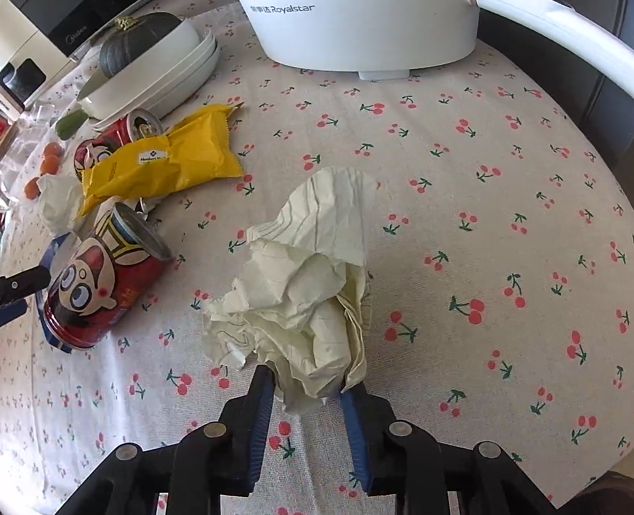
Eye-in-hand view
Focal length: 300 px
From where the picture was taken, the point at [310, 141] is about 0.19 metres away.
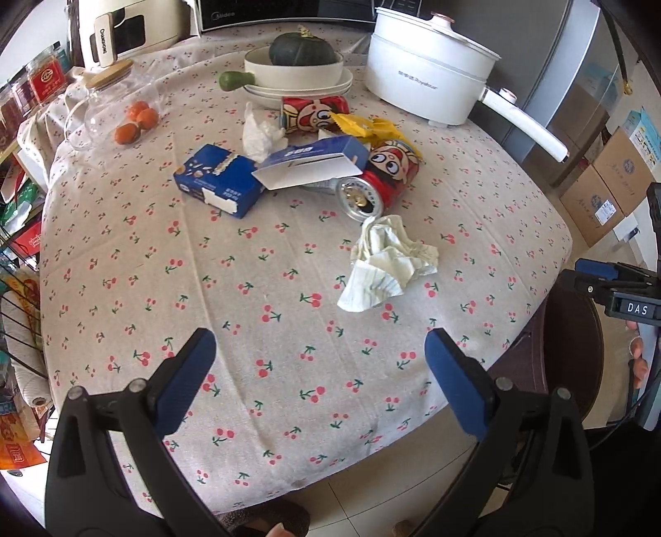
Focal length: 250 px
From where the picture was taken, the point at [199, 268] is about 0.20 metres away.
